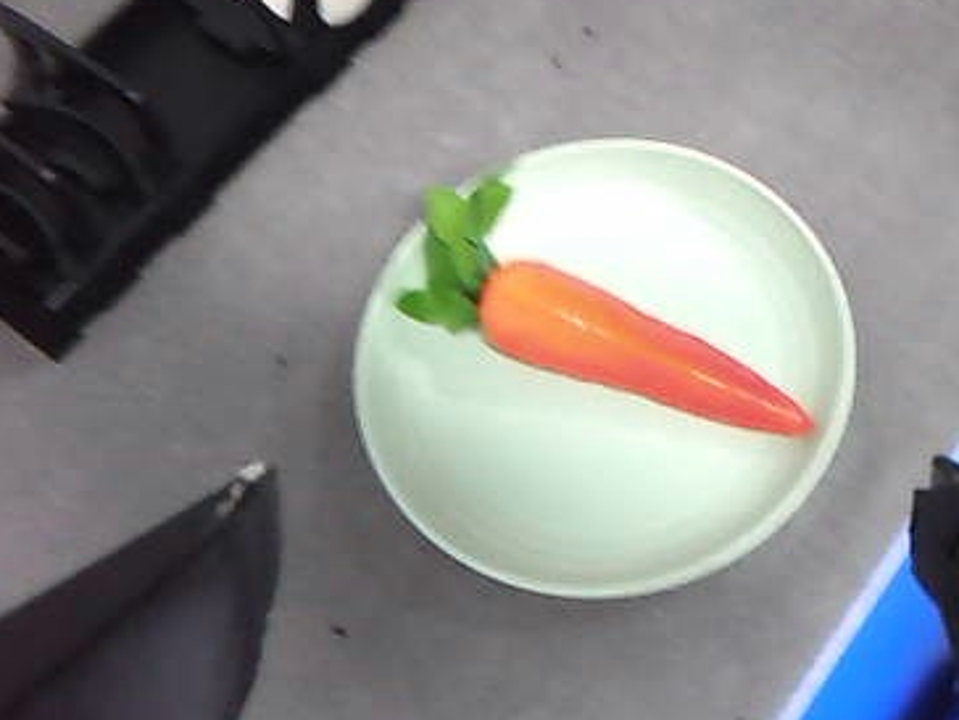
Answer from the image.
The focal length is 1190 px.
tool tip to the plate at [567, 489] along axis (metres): 0.30
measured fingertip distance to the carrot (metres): 0.34
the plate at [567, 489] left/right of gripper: left
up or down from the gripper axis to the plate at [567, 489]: down
